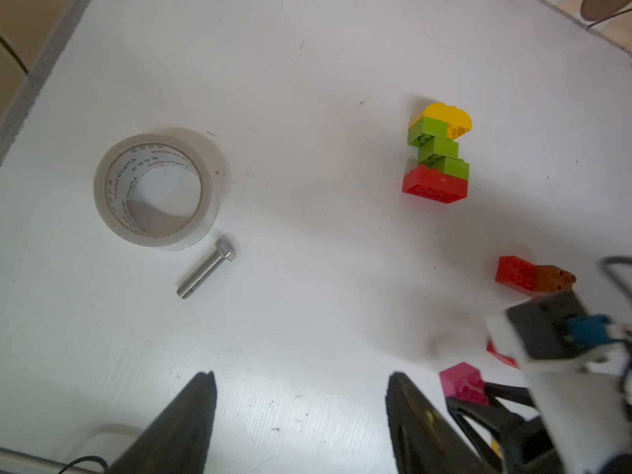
Q1. By how much, and which way, is the pink brick at 461,380 off to the side of the gripper?
A1. 6.2 inches right.

Q2. From the hand camera, give the tape roll at 148,152's vertical offset from the gripper centerline.
A2. 1.7 inches up.

Q3. What is the current distance between the fingertips and the bolt at 224,252?
A3. Around 7.1 inches.

Q4. left/right distance from the fingertips to the tape roll at 148,152
A4. 5.6 inches left.

